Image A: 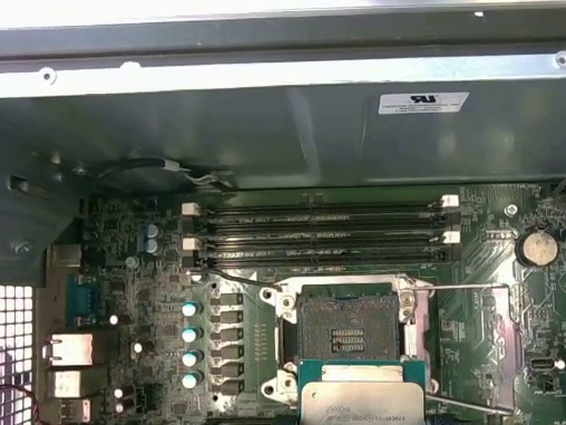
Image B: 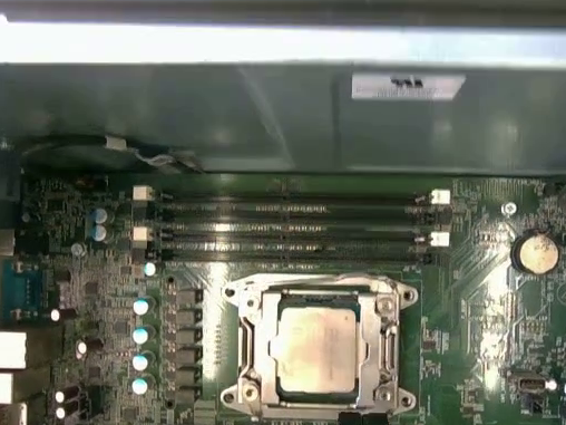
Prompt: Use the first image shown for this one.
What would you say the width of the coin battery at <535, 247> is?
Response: 0.024 m

